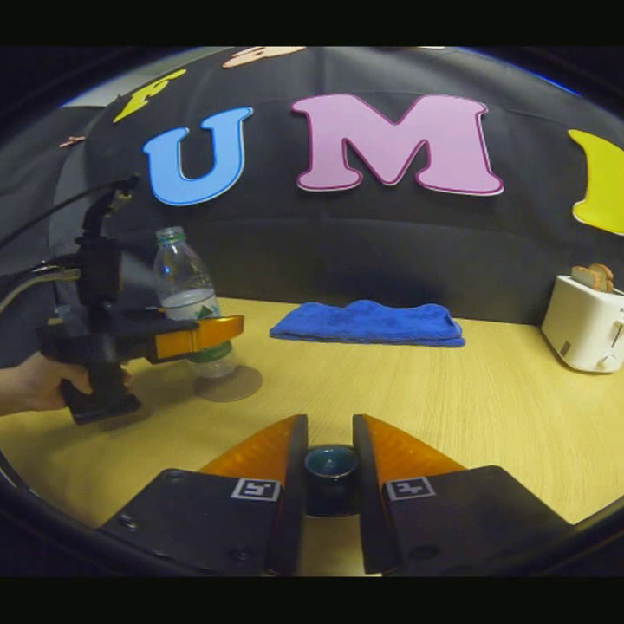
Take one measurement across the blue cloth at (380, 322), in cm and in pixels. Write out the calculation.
True size ~ 34.6 cm
Edges: (281, 319), (460, 325)
Size in the image = sqrt((460 - 281)**2 + (325 - 319)**2) = 179 px
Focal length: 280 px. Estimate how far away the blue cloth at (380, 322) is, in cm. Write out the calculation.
Depth = focal length * true size / size in the image = 280 * 34.6 / 179 = 54.1 cm
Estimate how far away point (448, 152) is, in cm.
37.5
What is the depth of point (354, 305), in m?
0.566
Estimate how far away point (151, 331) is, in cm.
20.6
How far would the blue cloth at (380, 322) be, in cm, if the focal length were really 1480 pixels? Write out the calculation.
Depth = focal length * true size / size in the image = 1480 * 34.6 / 179 = 286.1 cm
